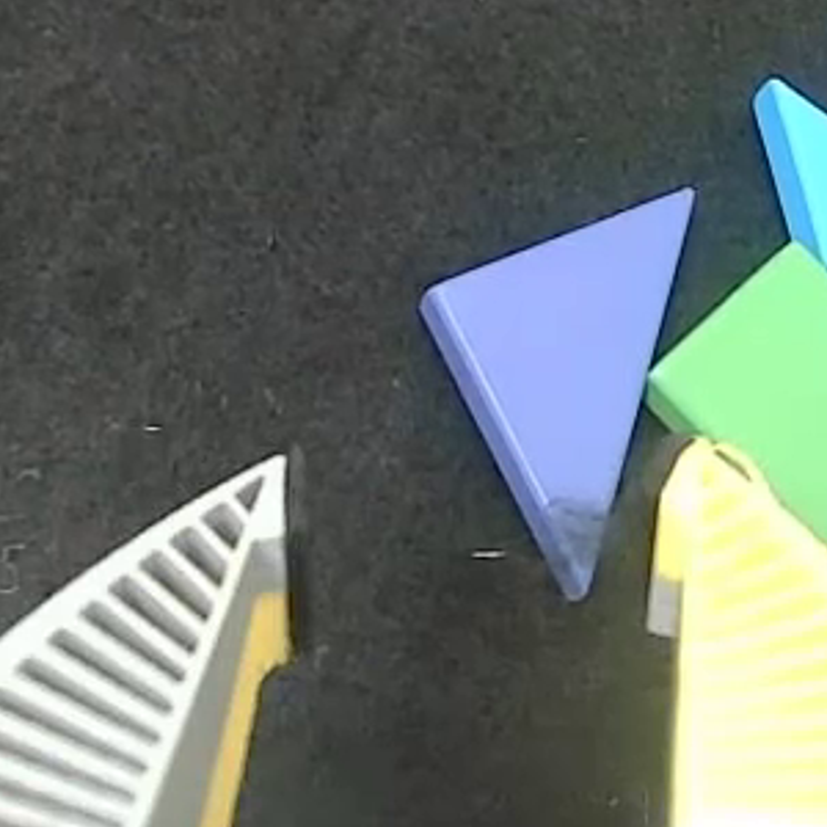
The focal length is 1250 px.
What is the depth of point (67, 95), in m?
0.19
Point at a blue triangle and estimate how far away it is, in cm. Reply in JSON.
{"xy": [544, 332], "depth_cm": 17.9}
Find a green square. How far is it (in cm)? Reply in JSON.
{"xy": [789, 376], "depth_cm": 18.3}
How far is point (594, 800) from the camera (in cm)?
16.7
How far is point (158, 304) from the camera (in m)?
0.18
